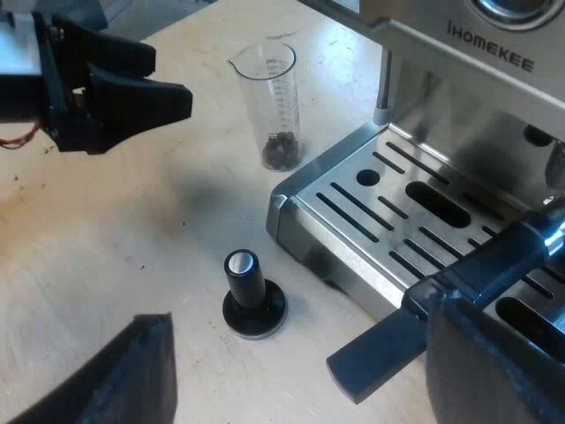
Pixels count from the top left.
> How wide is the tamper at pixel (253, 296) where the fingers would close on it? No need to be exact.
about 0.05 m
> Estimate the real-world distance between the espresso machine at pixel (424, 44) and the tamper at pixel (253, 296). No need to be exact.
about 0.23 m
> For my depth test, please say which of the tamper at pixel (253, 296) and the espresso machine at pixel (424, 44) is the farther object.
the tamper
